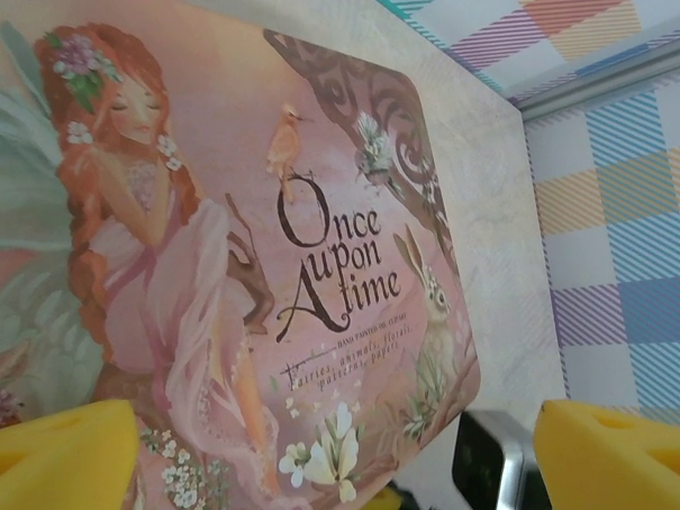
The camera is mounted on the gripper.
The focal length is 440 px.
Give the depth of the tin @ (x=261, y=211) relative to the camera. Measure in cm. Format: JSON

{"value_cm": 14.6}

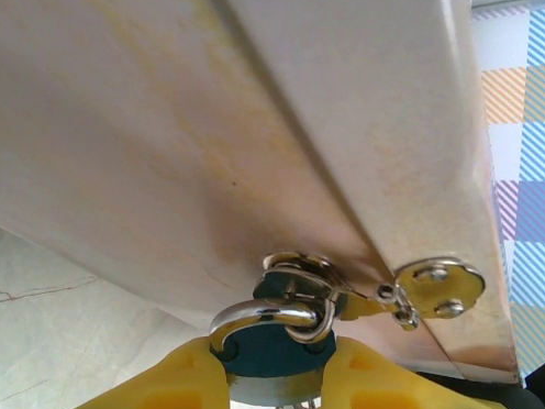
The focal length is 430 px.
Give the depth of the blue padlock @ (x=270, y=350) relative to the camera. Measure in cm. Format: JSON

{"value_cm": 8.2}

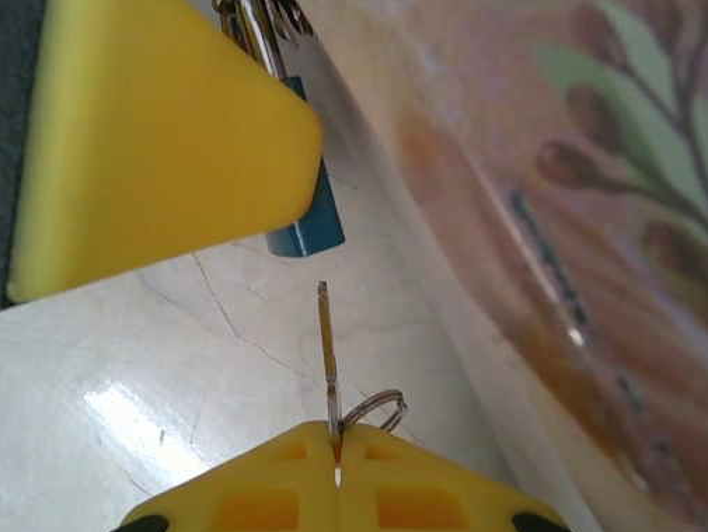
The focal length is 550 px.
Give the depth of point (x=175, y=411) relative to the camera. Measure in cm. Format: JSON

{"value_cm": 15.0}

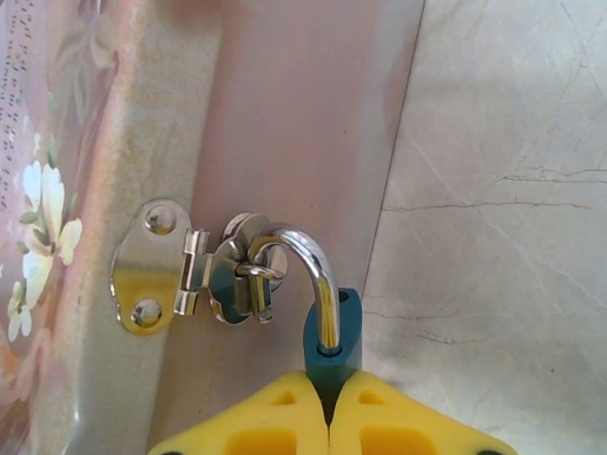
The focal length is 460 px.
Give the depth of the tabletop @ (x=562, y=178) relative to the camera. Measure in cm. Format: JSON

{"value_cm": 10.8}

